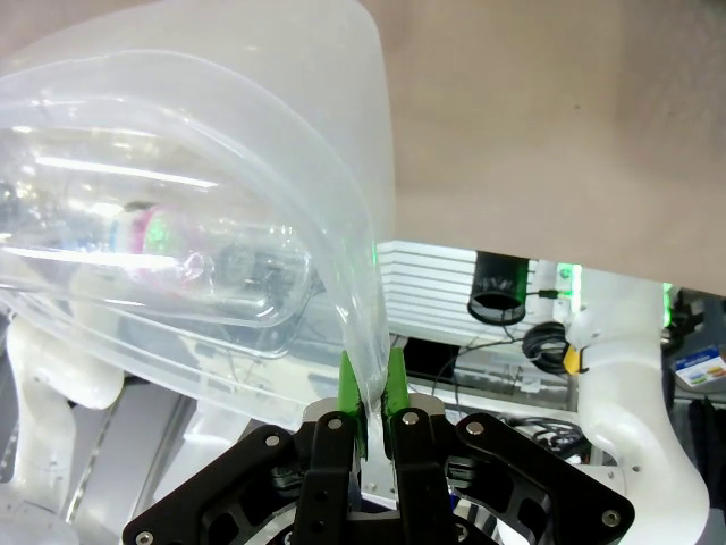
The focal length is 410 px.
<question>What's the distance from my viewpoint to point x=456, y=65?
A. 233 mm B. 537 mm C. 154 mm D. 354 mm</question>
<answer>A.</answer>
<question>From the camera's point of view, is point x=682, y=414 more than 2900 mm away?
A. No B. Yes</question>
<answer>A.</answer>
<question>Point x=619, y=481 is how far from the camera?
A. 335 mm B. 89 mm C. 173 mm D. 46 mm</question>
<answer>A.</answer>
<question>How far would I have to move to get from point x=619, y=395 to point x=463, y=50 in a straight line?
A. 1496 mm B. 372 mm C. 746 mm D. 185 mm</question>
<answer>B.</answer>
